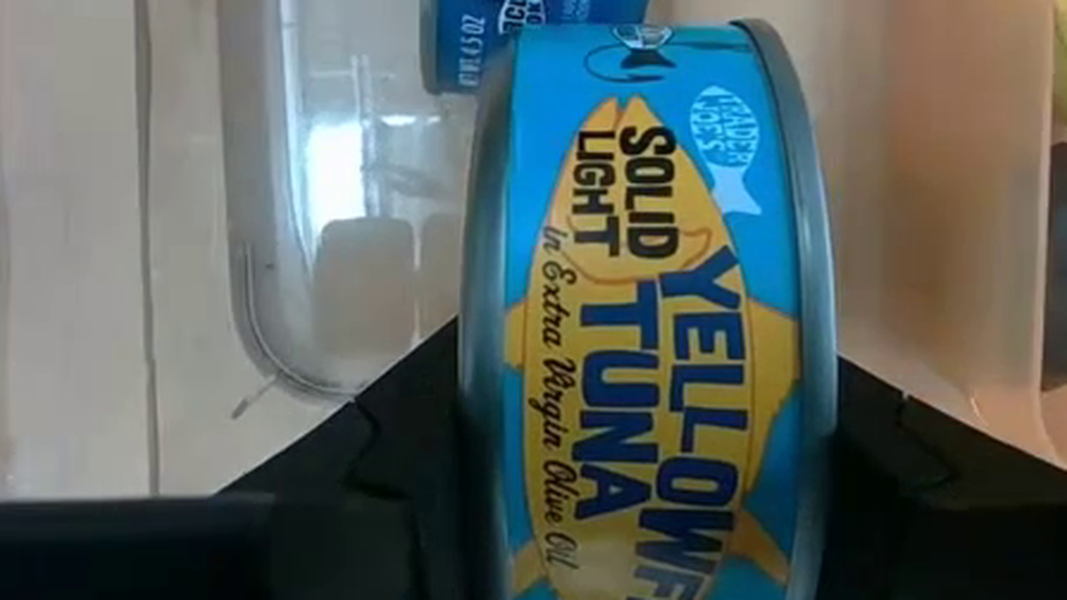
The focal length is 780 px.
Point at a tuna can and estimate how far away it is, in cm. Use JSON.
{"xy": [649, 310], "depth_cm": 6.9}
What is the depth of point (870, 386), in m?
0.08
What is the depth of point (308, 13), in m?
0.19
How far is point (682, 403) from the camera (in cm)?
6.9
